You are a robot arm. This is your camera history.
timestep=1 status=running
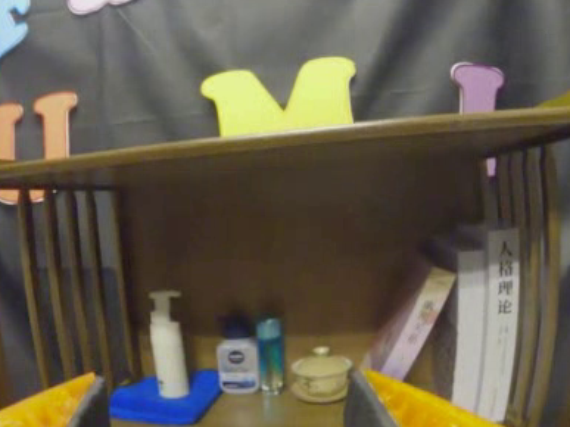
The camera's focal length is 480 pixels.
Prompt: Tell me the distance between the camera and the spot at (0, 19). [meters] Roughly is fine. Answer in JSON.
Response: {"estimate_m": 1.09}

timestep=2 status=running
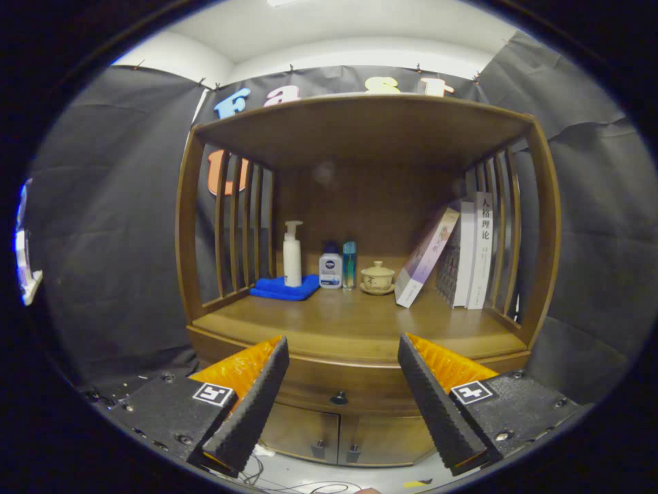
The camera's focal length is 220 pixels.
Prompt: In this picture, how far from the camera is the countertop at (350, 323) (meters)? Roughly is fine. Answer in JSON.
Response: {"estimate_m": 0.36}

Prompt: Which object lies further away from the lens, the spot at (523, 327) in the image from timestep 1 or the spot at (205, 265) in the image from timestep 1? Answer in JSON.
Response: {"estimate": "spot at (205, 265) in the image from timestep 1"}

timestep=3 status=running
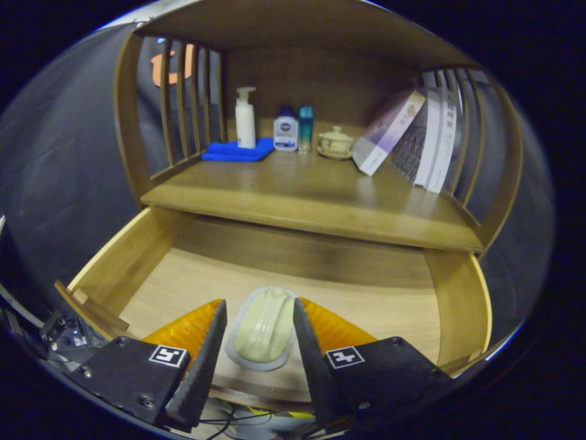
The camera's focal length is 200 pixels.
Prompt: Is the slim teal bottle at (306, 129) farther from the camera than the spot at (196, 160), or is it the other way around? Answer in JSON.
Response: {"estimate": "slim teal bottle at (306, 129)"}

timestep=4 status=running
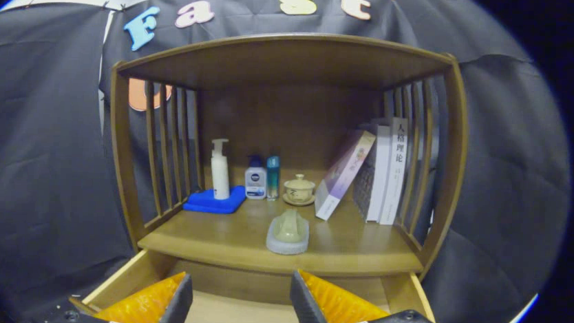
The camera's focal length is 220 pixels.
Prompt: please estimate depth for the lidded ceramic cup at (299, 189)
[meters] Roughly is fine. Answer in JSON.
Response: {"estimate_m": 0.56}

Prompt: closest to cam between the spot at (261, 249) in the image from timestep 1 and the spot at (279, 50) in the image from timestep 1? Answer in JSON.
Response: {"estimate": "spot at (261, 249) in the image from timestep 1"}

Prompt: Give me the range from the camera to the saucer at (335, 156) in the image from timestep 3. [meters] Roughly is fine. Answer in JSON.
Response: {"estimate_m": 0.42}

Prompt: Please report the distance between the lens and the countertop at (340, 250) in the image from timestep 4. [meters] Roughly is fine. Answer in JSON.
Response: {"estimate_m": 0.36}

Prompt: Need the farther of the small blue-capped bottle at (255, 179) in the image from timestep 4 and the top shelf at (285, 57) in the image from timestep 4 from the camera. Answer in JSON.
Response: {"estimate": "small blue-capped bottle"}

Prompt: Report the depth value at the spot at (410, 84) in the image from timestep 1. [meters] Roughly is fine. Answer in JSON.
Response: {"estimate_m": 1.06}

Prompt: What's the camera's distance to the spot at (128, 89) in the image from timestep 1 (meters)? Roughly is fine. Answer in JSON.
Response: {"estimate_m": 1.08}

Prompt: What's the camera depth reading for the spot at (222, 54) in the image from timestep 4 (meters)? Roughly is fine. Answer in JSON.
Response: {"estimate_m": 0.31}

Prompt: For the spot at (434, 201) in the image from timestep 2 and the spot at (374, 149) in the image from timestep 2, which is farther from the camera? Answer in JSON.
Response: {"estimate": "spot at (434, 201) in the image from timestep 2"}

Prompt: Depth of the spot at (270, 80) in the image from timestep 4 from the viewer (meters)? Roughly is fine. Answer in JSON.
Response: {"estimate_m": 0.53}

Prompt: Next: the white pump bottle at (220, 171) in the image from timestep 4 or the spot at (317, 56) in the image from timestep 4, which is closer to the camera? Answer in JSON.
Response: {"estimate": "spot at (317, 56) in the image from timestep 4"}

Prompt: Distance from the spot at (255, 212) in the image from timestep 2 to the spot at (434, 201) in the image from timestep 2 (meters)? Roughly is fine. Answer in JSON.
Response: {"estimate_m": 0.46}

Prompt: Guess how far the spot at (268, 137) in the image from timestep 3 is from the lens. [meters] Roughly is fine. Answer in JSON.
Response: {"estimate_m": 0.49}

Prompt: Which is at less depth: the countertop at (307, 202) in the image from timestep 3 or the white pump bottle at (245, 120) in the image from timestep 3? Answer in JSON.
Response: {"estimate": "countertop"}

